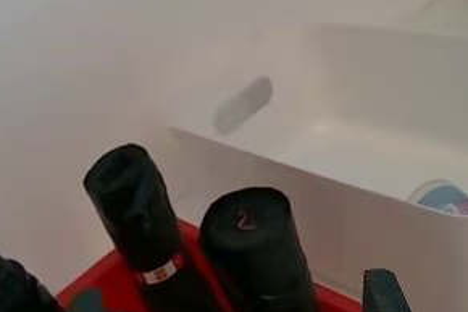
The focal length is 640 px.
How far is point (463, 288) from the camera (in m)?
0.364
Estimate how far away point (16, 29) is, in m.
0.483
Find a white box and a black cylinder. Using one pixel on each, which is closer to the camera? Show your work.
White box: at (336, 115), depth ≈ 64.1 cm
Black cylinder: at (125, 185), depth ≈ 36.8 cm
Comparison: 36.8 < 64.1
Closer to the camera: black cylinder
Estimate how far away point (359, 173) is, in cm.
57.4
